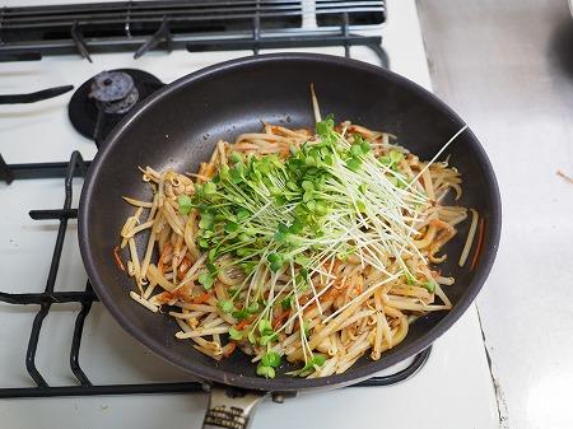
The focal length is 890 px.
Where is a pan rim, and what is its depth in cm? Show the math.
Position in the image: (257, 381)
Opposite edges: (78, 228), (498, 243)
Span in pixels = √((498 − 78)² + (243 − 228)²) = 420 px
Physical span ≈ 24.0 cm
Depth = focal length × physical span ÷ span in pixels = 890 × 24.0 ÷ 420 = 50.9 cm
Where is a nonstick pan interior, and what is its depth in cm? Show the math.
Position in the image: (240, 111)
Opposite edges: (83, 206), (484, 153)
Span in pixels = √((484 − 83)² + (206 − 153)²) = 404 px
Physical span ≈ 28.2 cm
Depth = focal length × physical span ÷ span in pixels = 890 × 28.2 ÷ 404 = 62.1 cm
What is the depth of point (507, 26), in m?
0.751
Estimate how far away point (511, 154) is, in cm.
67.1
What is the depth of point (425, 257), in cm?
58.7
